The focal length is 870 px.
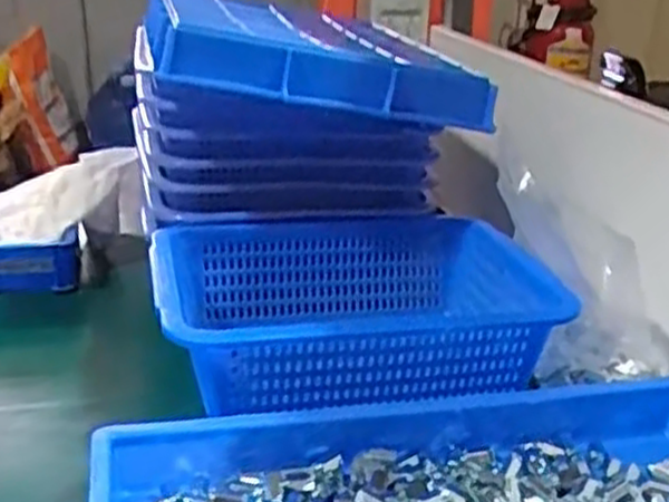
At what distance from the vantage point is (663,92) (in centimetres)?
91.8

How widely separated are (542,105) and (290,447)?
1.053ft

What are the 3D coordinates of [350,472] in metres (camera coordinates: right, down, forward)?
(0.011, 0.144, 0.567)

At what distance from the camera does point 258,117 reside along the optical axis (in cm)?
73.6

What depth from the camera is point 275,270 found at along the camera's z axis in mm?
773

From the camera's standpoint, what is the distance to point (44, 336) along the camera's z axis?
2.506 feet

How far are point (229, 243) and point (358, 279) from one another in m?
0.123

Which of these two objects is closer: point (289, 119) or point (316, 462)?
point (316, 462)

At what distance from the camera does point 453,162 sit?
102.0cm

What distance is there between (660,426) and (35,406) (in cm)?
46.1

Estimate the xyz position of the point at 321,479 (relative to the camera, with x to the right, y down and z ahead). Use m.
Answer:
(-0.008, 0.146, 0.559)

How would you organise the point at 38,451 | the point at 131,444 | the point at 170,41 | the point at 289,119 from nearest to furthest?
the point at 131,444 → the point at 38,451 → the point at 170,41 → the point at 289,119

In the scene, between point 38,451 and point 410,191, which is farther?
point 410,191

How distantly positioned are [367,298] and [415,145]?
147 mm

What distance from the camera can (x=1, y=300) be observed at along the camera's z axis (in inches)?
32.89

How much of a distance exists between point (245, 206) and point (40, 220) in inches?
10.31

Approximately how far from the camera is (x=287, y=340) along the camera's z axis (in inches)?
22.91

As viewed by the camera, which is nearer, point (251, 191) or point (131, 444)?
point (131, 444)

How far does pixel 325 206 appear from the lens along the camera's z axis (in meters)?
0.761

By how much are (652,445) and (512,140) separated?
257 mm

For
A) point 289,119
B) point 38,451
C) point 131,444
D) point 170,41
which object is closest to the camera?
point 131,444

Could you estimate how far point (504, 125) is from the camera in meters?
0.709

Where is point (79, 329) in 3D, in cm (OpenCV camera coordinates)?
(-22.3, 6.9, 77.6)
